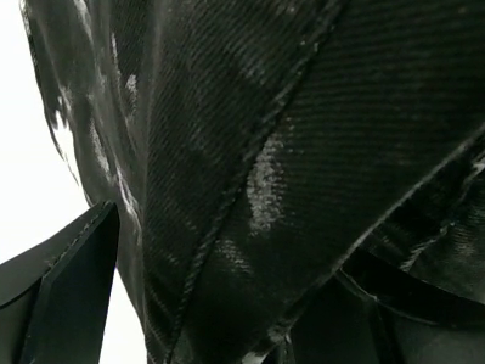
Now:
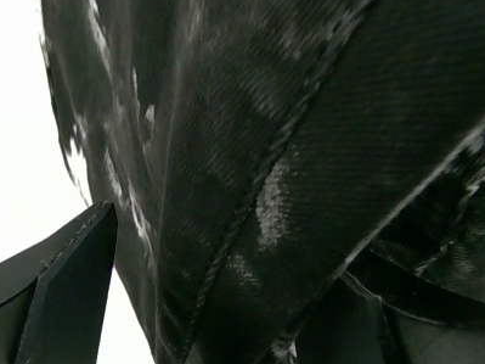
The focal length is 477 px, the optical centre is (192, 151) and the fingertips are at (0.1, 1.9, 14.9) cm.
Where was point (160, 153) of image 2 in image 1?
[142, 126]
